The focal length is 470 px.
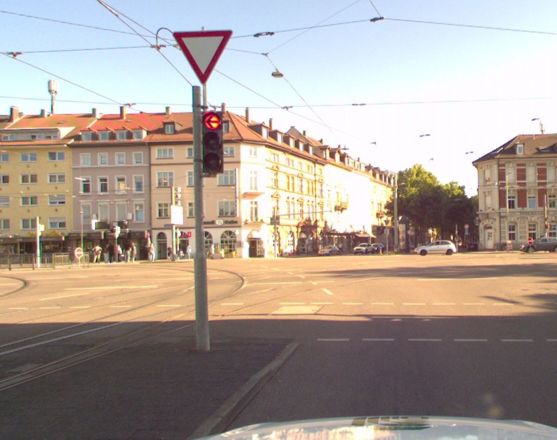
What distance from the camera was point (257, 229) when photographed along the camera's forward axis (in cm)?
6097

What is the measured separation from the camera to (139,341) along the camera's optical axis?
7494 millimetres

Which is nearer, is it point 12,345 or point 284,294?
point 12,345

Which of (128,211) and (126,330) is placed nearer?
(126,330)

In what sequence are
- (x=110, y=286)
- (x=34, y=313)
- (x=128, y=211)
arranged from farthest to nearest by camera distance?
(x=128, y=211)
(x=110, y=286)
(x=34, y=313)

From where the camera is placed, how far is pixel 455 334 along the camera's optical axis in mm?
6840

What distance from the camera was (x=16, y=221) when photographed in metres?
67.3

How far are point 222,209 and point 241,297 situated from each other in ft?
162

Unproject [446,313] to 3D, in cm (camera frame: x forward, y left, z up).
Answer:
(878, -333, -182)

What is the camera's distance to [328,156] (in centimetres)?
7938

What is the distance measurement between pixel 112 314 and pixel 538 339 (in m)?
8.37

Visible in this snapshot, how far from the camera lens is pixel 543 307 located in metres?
9.01

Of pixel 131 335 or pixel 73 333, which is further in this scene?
pixel 73 333

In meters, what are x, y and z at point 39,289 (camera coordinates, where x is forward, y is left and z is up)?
(18.35, 7.84, -2.39)

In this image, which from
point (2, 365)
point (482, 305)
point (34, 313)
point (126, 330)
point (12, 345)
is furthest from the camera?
point (34, 313)

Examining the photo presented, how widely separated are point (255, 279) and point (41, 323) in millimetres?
9656

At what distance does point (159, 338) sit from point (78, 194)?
6221cm

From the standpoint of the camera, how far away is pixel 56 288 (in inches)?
718

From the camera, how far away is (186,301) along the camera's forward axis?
12443 mm

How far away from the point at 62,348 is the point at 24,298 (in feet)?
28.5

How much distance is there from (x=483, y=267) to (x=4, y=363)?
19.2 m

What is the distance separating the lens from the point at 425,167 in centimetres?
6688

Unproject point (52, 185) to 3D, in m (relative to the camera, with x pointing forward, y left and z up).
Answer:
(66.42, 26.66, 4.01)
